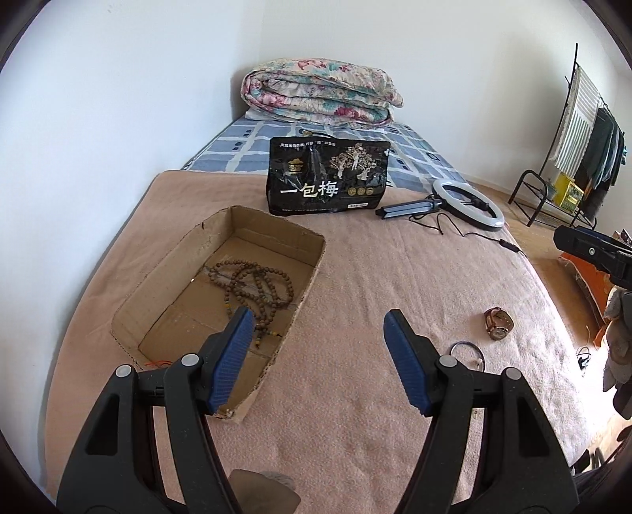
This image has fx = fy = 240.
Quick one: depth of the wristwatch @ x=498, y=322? 30.6 cm
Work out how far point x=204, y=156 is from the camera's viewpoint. 66.0 cm
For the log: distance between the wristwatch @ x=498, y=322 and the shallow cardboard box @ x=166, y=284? 49.9 cm
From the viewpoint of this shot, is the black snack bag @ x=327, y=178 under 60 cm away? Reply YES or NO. YES
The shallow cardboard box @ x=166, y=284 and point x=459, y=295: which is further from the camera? point x=459, y=295
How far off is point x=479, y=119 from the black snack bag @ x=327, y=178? 176.1 cm
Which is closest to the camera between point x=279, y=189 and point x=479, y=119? point x=279, y=189
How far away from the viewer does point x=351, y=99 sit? 94.8 cm
